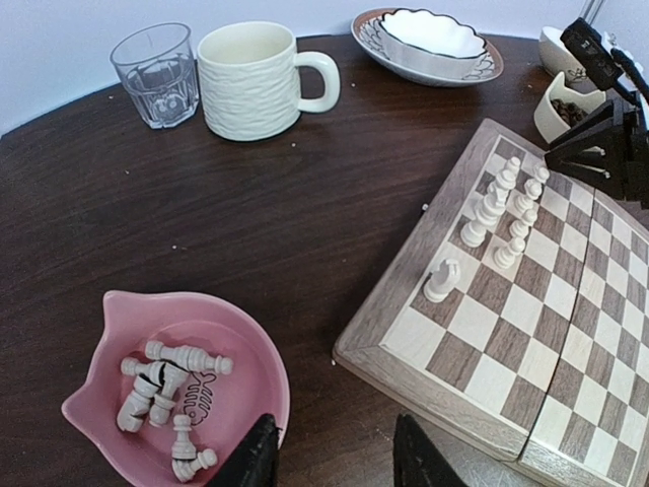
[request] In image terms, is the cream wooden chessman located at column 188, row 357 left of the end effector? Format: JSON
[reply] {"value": true}
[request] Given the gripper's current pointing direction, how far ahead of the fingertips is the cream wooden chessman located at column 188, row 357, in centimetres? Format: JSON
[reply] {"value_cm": 8.4}
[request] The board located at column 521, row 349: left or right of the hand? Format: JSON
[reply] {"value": "right"}
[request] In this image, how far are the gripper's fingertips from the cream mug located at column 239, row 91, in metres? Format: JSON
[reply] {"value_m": 0.264}
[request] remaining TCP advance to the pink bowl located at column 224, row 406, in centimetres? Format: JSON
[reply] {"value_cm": 7.2}
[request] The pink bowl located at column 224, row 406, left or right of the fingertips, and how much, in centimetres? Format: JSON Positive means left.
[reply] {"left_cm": 7.1}
